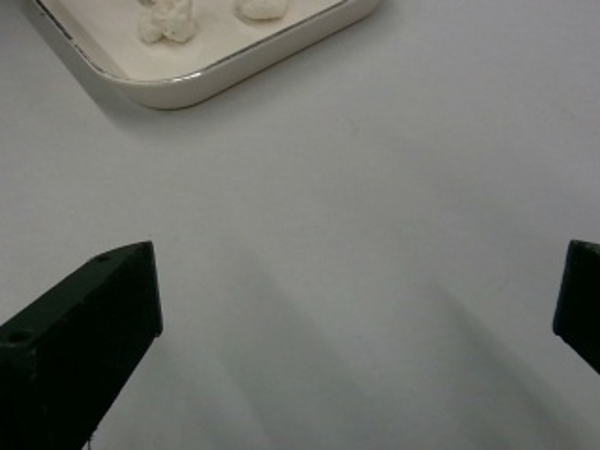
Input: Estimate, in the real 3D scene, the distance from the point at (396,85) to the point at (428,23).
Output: 2.0 inches
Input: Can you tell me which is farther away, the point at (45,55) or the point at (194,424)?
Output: the point at (45,55)
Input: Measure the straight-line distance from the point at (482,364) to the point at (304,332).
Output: 2.0 inches
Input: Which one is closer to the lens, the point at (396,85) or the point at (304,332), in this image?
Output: the point at (304,332)
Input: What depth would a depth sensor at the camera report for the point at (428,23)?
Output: 7.7 inches
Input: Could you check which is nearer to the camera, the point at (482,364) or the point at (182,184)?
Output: the point at (482,364)
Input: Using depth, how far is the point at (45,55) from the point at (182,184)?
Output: 4.0 inches
